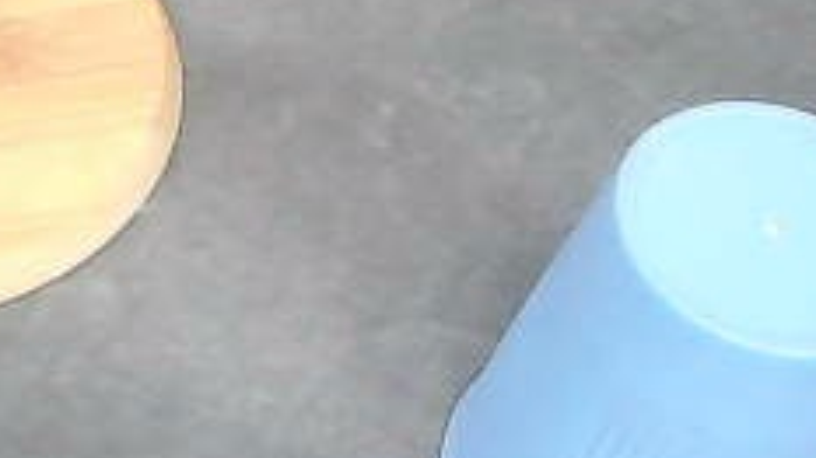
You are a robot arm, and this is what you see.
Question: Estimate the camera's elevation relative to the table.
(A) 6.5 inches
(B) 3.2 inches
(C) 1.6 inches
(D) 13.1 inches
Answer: D

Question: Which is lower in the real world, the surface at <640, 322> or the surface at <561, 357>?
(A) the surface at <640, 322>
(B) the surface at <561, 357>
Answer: B

